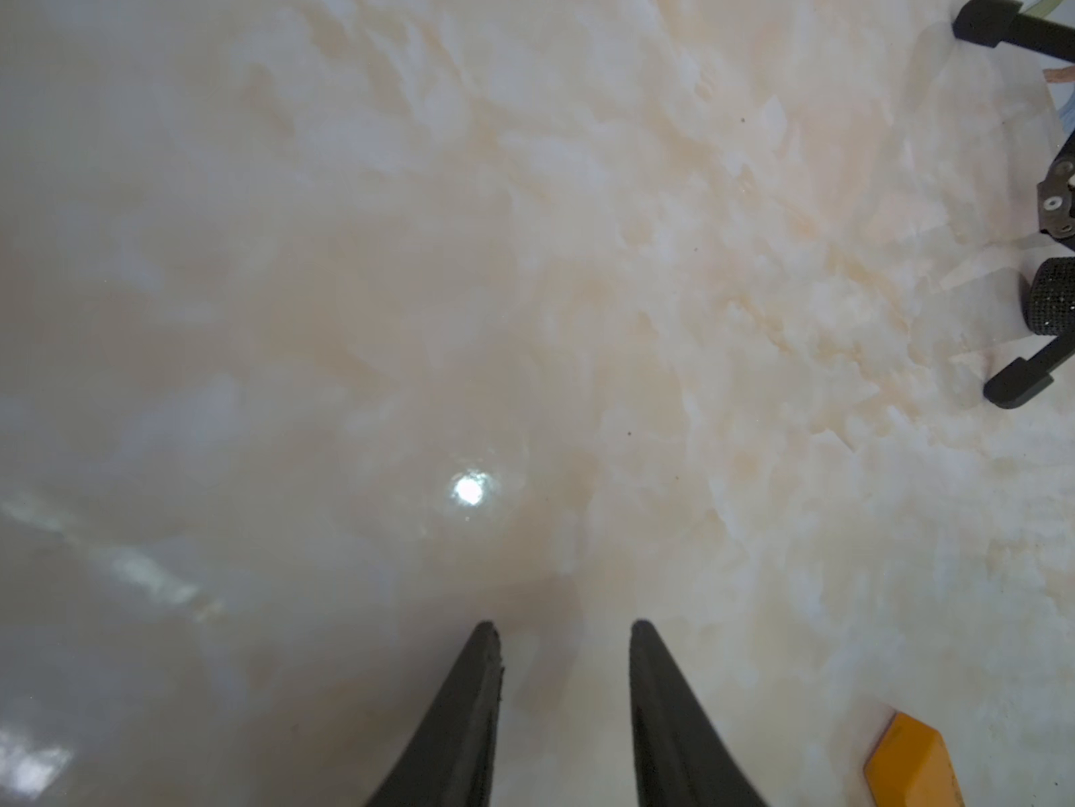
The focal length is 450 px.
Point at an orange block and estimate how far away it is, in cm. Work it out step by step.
Position in the image: (912, 762)
Opposite edges: (867, 759), (951, 759)
Span in pixels = 951 - 867 = 84 px
Actual span ≈ 2.8 cm
Distance from the camera = focal length × actual span / span in pixels = 450 × 2.8 / 84 = 15.0 cm
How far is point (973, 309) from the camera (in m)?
0.214
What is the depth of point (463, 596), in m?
0.095
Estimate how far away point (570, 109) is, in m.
0.113
